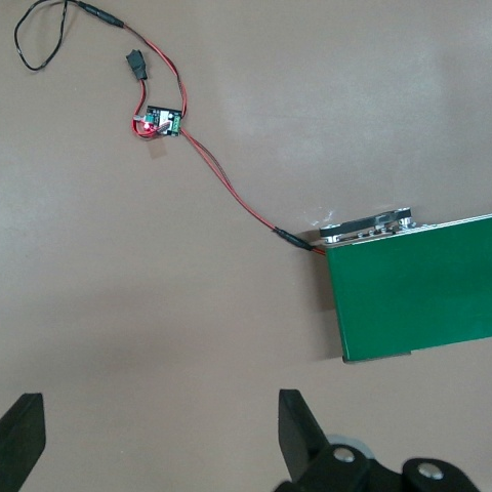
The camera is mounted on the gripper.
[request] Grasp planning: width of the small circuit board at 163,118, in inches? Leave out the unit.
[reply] 1.4
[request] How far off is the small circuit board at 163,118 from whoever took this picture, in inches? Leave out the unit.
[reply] 21.4
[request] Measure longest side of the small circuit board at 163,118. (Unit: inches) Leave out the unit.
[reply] 2.0
